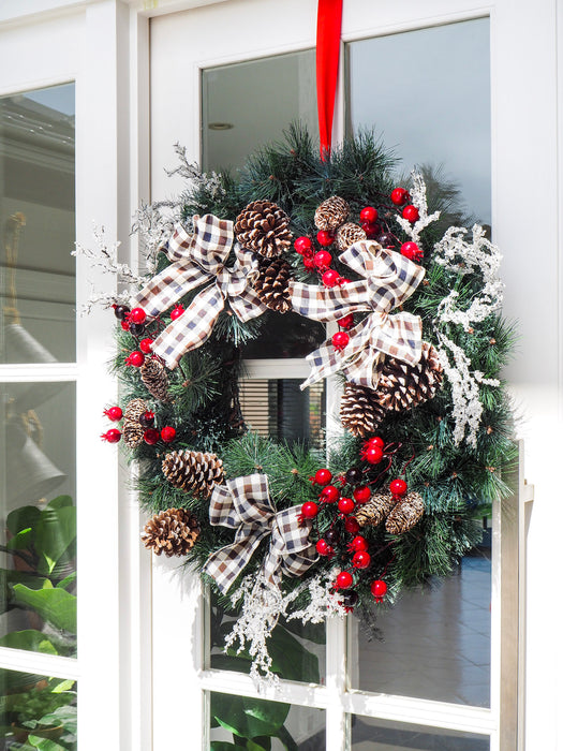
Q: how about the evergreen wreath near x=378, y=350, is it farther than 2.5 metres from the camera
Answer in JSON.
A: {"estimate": false}
